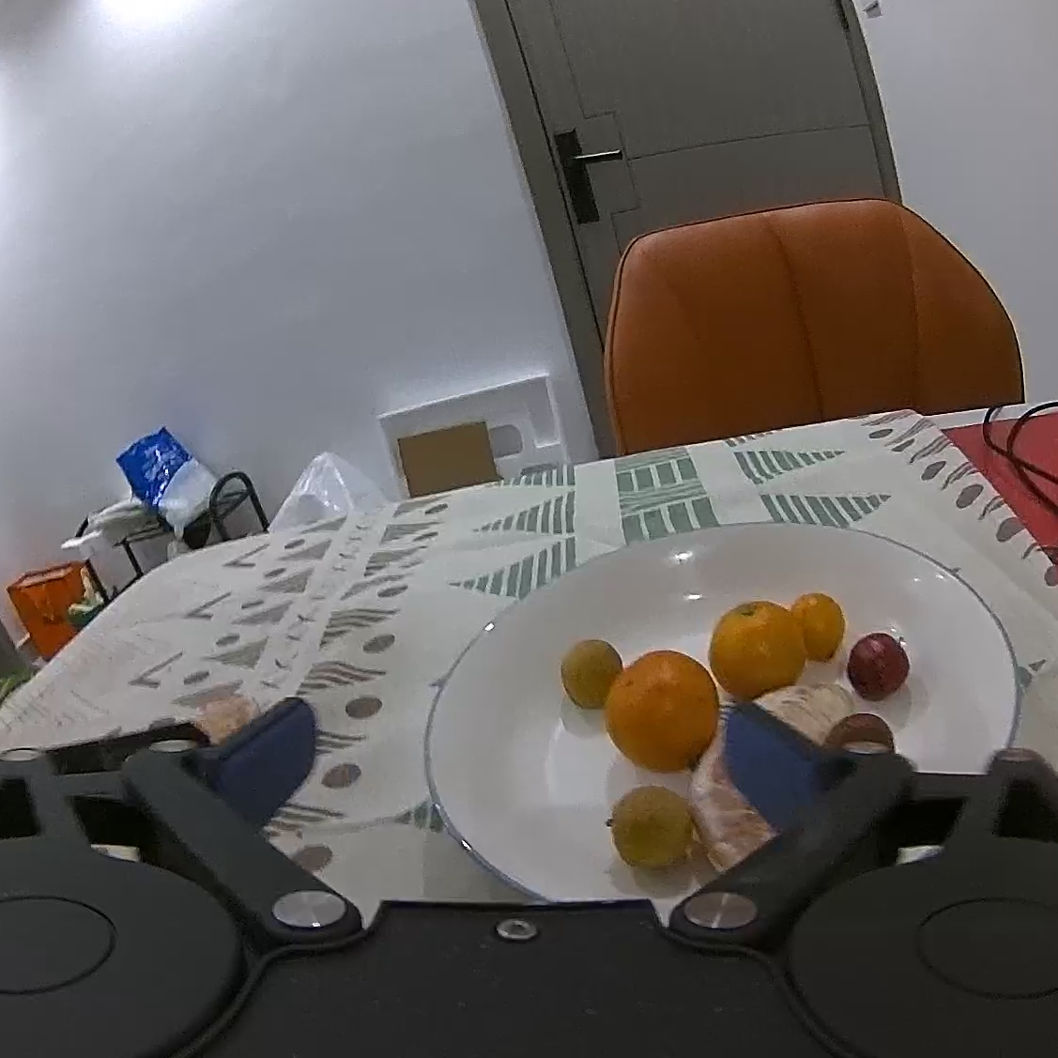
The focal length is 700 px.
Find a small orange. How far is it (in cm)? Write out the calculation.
Position in the image: (661, 701)
Endpoints: (630, 759), (695, 661)
Span in pixels = sqrt((695 - 630)^2 + (759 - 661)^2) = 118 px
Physical span: about 4.0 cm
Distance from the camera = focal length * physical span / span in pixels = 700 * 4.0 / 118 = 23.7 cm
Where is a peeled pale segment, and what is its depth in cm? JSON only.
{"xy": [728, 824], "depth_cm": 18.5}
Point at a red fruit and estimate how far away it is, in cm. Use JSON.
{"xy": [874, 664], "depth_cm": 22.3}
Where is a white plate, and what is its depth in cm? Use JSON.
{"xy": [525, 770], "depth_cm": 24.5}
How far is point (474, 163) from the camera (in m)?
1.490
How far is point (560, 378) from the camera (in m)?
1.696
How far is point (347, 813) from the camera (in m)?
0.261
